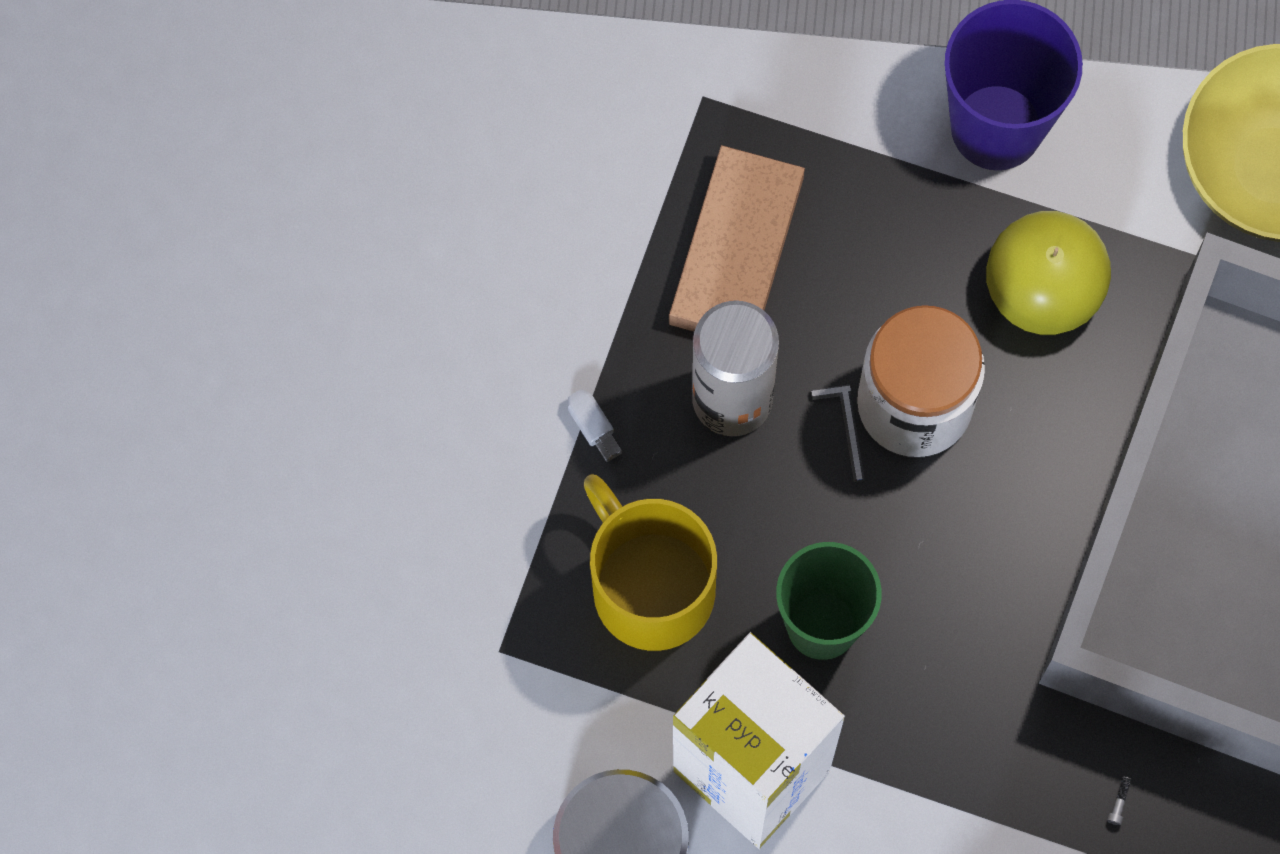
what is distance of the can at pixel x=734, y=367 to the camera About 2.00 metres
Looking at this photo, what's the depth of the bolt at pixel x=1119, y=803? About 2.05 metres
Estimate the camera's range to the box at pixel x=755, y=740. About 1.87 metres
I'd like the distance from the camera to the hex key at pixel x=848, y=423. About 2.12 metres
Work out how far the box at pixel x=755, y=740 is from the hex key at pixel x=848, y=423. About 0.32 metres
How far is the point at x=969, y=22 from where the picture was taken? About 2.09 metres
Distance of the point at x=689, y=478 from the lens? About 2.12 metres
The point at x=1267, y=150 — depth? About 2.17 metres
